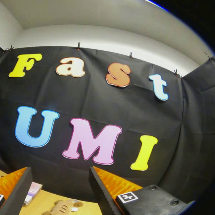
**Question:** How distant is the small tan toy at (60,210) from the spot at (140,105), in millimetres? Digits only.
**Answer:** 912

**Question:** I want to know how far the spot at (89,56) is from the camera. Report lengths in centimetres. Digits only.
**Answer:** 95.8

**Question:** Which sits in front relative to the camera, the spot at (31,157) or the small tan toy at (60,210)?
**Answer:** small tan toy at (60,210)

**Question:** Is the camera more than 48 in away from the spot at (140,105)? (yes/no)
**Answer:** No

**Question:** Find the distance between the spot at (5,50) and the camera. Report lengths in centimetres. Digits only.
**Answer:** 89.0

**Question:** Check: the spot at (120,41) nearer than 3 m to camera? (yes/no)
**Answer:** Yes

